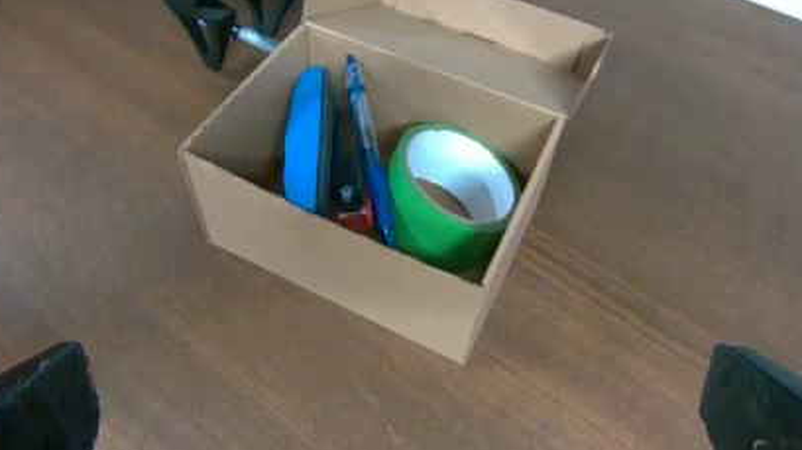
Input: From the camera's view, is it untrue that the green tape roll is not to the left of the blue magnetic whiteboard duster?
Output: No
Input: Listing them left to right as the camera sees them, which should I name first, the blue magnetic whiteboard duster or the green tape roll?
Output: The blue magnetic whiteboard duster
